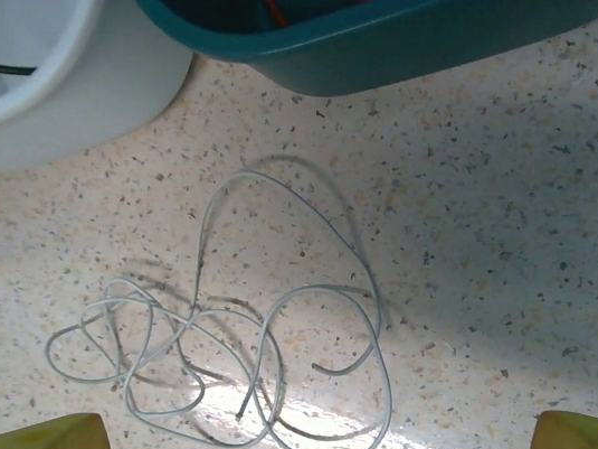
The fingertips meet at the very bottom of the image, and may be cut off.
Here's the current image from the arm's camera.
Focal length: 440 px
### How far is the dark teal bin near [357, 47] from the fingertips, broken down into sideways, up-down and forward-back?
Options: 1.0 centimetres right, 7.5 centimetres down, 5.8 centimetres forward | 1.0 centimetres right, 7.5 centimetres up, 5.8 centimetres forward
1.0 centimetres right, 7.5 centimetres up, 5.8 centimetres forward

